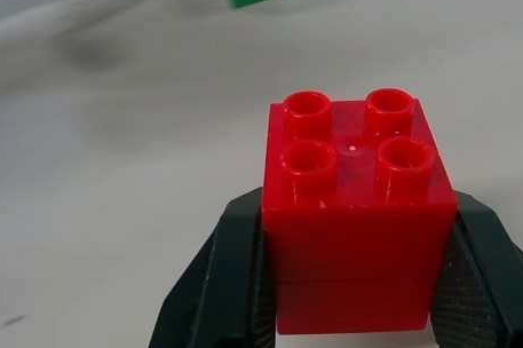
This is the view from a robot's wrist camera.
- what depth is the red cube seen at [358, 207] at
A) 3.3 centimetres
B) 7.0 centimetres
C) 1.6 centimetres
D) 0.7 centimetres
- B)
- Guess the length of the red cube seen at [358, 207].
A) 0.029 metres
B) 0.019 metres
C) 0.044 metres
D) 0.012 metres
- C)
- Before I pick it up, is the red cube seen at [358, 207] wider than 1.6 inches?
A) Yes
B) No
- B)
